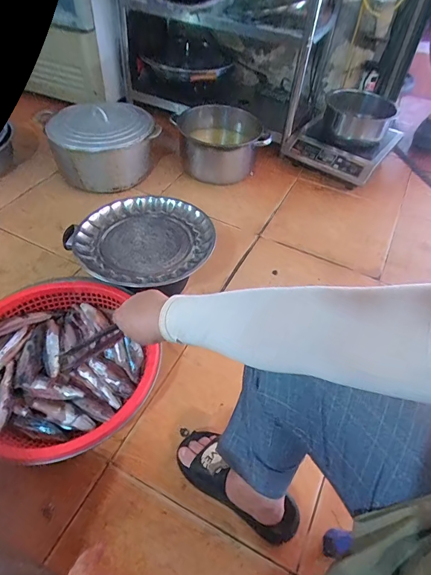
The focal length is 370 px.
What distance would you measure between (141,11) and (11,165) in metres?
1.08

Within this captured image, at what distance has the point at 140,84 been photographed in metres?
1.87

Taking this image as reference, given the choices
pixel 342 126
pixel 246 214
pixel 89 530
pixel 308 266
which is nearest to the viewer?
pixel 89 530

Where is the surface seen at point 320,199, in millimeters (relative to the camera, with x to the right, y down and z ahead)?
(399, -334, 1421)

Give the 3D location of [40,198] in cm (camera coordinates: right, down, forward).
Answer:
(-63.8, -32.5, 136.3)

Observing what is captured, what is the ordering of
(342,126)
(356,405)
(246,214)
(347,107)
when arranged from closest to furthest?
(356,405), (246,214), (342,126), (347,107)

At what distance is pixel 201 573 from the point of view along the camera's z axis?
64.5cm

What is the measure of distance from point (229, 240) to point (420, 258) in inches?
25.81

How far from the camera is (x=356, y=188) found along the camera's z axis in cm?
149.3

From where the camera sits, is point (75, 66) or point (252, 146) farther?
point (75, 66)

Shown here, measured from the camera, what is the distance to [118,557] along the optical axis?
650mm

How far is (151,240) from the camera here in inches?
37.50

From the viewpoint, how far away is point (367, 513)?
399mm

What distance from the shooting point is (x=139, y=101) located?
75.04 inches

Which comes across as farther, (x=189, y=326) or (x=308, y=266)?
(x=308, y=266)

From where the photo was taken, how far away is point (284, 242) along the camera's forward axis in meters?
1.28

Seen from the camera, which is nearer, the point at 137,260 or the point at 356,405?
the point at 356,405

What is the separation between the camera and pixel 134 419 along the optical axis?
31.45 inches

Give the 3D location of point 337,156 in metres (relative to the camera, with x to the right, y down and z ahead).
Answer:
(0.477, -0.515, 1.466)

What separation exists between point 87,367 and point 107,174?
79.5 centimetres

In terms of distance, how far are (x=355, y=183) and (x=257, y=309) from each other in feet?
4.29

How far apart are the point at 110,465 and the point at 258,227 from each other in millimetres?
867

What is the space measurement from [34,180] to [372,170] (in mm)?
1333
